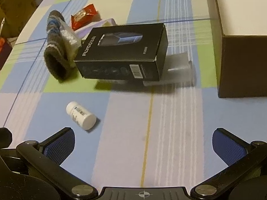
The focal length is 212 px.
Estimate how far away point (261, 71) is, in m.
0.23
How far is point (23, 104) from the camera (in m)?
0.36
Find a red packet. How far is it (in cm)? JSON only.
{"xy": [84, 15], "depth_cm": 46.0}
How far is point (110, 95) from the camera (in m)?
0.33
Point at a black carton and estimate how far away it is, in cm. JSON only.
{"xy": [122, 50], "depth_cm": 28.2}
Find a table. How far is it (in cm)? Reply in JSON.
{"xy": [172, 137], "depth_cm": 26.6}
